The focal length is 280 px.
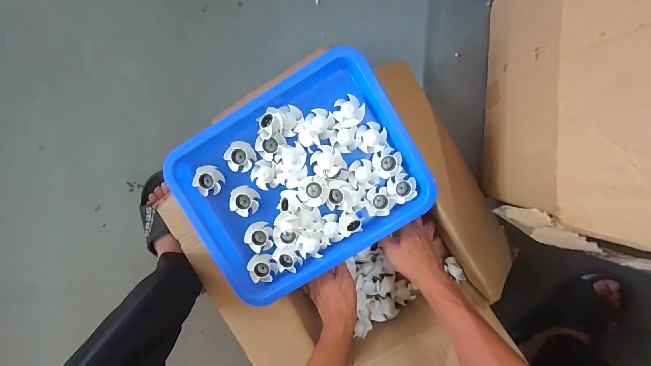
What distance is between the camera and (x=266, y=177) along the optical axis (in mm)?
418

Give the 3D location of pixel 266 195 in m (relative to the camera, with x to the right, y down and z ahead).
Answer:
(-0.090, 0.019, 0.434)

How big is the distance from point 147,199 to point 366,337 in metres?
0.494

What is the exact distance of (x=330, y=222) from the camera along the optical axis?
0.429 m

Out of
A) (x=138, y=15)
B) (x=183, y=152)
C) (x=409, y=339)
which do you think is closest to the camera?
(x=183, y=152)

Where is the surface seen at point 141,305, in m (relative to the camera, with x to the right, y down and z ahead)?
(-0.237, 0.158, 0.365)

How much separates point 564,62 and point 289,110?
309mm

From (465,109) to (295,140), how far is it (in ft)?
1.012

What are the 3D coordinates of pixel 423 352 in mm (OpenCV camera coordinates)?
(149, 257, 431)

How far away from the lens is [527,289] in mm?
542

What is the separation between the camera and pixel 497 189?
0.460 m

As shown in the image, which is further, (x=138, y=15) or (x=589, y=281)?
(x=138, y=15)

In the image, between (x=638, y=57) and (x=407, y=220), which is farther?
(x=407, y=220)

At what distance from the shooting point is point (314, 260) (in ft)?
1.412

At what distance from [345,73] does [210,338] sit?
59.7 cm

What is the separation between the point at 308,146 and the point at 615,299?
59.0 centimetres

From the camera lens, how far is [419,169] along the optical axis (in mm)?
415

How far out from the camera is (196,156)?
1.358ft

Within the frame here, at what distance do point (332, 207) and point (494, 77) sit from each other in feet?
1.144

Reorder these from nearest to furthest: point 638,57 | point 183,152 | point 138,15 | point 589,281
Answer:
1. point 638,57
2. point 183,152
3. point 589,281
4. point 138,15

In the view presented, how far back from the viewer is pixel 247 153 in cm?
41.9

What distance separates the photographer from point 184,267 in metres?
0.471
